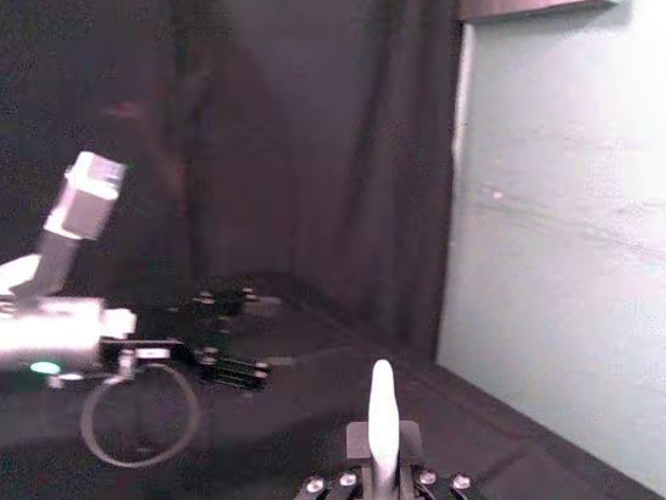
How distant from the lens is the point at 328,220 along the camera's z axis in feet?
3.068

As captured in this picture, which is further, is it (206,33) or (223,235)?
(223,235)

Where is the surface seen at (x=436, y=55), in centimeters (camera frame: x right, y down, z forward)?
(18.7, -35.2, 86.5)

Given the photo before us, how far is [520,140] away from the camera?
82.0cm

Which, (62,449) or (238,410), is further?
(238,410)

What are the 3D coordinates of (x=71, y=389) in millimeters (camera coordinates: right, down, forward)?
(-283, 152, 524)

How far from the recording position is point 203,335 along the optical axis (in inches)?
16.09

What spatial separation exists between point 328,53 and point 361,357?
0.534 m

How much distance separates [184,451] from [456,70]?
2.538ft

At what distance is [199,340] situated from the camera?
0.402 meters

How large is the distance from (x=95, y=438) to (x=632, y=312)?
715 millimetres

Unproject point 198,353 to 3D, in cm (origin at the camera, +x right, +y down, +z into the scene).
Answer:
(-10.9, 8.4, 39.1)

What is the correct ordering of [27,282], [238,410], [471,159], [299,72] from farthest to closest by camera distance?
[471,159]
[299,72]
[238,410]
[27,282]

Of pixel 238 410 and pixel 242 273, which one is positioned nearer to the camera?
pixel 238 410

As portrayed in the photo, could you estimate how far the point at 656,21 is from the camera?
63.0cm

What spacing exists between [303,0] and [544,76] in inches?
16.45

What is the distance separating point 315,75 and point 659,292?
0.644 m

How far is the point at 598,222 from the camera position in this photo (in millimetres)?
722

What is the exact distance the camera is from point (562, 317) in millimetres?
786

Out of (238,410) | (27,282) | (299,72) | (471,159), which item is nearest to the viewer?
(27,282)

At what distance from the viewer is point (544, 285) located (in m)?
0.808

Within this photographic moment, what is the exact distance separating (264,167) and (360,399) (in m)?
0.495

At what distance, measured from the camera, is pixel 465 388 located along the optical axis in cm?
56.0
